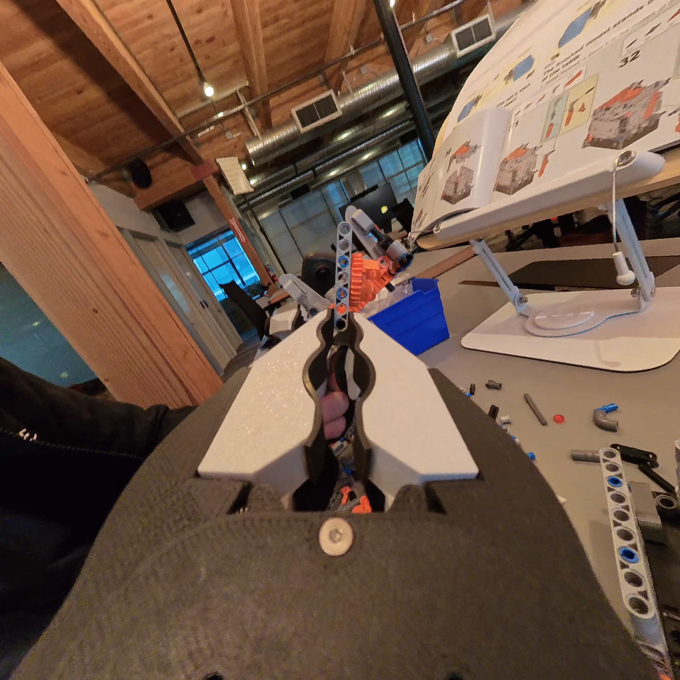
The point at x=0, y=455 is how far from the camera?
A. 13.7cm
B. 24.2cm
B.
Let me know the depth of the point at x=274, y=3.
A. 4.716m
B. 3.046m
B.
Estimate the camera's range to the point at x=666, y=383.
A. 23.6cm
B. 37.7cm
A.
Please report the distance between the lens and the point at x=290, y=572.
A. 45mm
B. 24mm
A.
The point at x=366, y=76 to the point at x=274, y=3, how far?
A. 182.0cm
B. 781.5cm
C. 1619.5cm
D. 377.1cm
A.
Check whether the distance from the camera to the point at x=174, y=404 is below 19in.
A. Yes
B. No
B.
